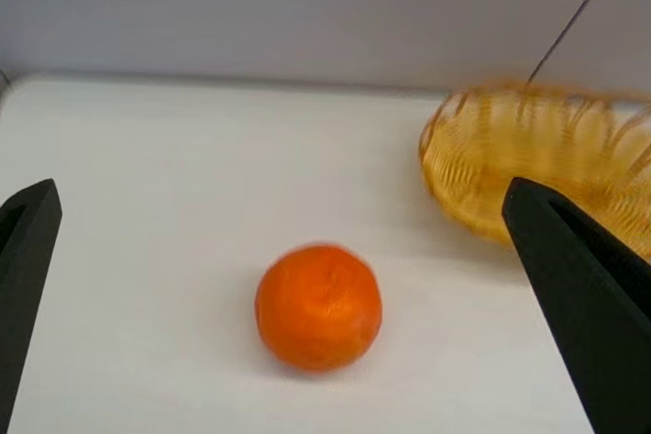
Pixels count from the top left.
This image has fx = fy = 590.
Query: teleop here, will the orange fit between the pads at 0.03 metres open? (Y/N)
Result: N.
